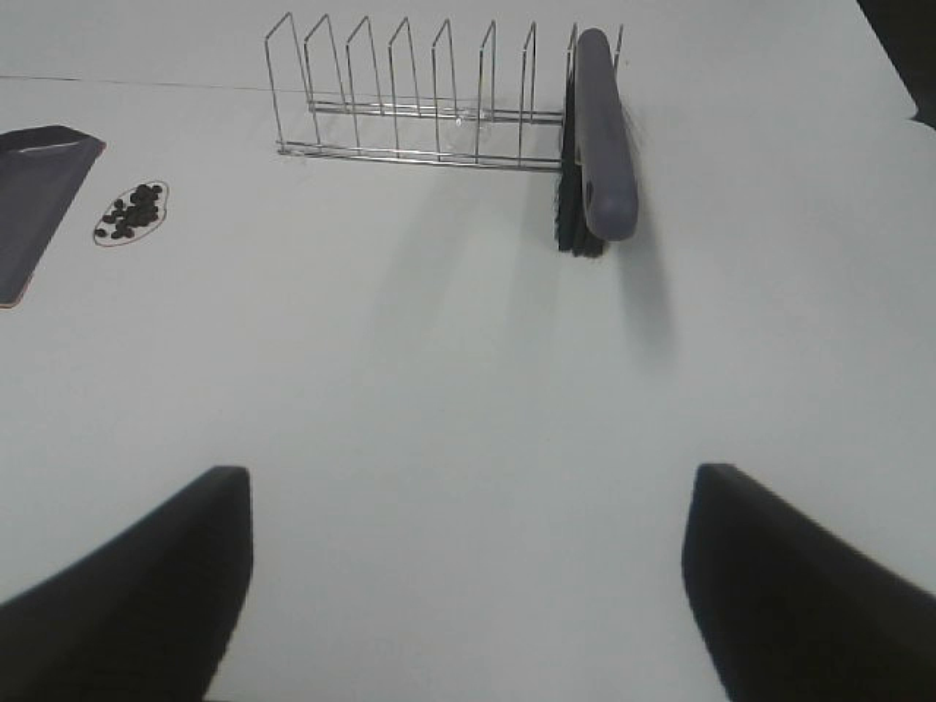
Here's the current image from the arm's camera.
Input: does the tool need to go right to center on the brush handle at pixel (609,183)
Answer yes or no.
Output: Yes.
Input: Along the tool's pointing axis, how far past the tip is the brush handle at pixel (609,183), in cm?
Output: 29.1 centimetres from the fingertips.
